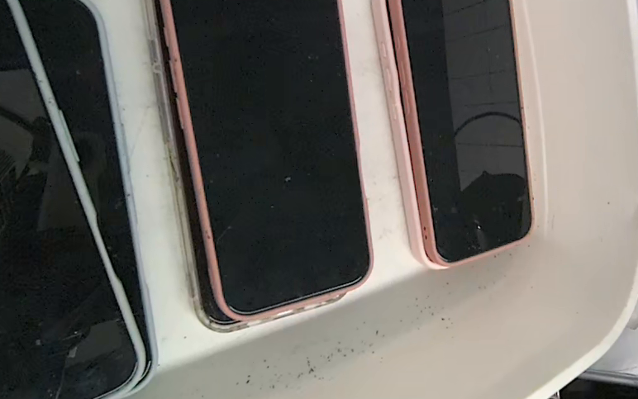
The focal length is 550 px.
Q1. the camera and the spot at column 161, row 260 more than 10cm apart?
Options: No | Yes
A1. Yes

Q2. Estimate depth: the spot at column 521, row 45.
Options: 32.1cm | 15.0cm | 68.3cm | 145.7cm
A2. 32.1cm

Q3. the camera and the spot at column 80, row 105 less than 10cm apart?
Options: No | Yes
A3. No

Q4. Give the depth of the spot at column 107, row 304 relative to the camera.
Options: 46.1cm | 32.8cm | 64.9cm | 23.3cm
A4. 23.3cm

Q5. From the camera, how far is the spot at column 18, row 133?
Options: 14.6cm | 22.0cm | 9.6cm | 33.1cm
A5. 22.0cm

Q6. Find the distance between the spot at column 80, row 105 and the spot at column 18, row 133.
A6. 2.2cm

